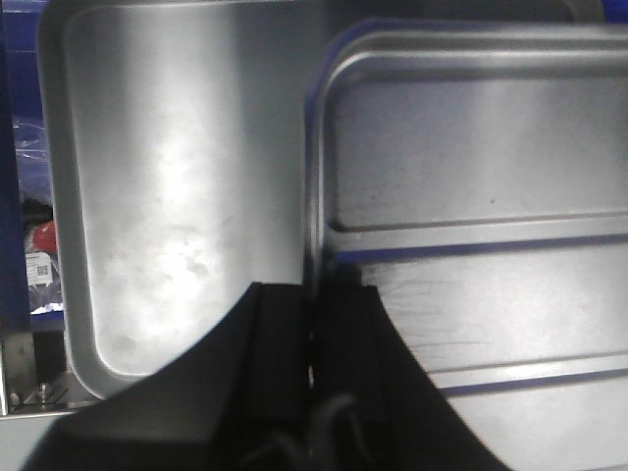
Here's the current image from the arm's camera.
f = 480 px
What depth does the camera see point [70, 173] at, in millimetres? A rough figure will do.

Somewhere near 270 mm.

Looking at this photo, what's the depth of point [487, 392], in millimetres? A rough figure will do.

145 mm or so.

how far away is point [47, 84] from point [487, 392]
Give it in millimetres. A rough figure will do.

I'd say 258 mm.

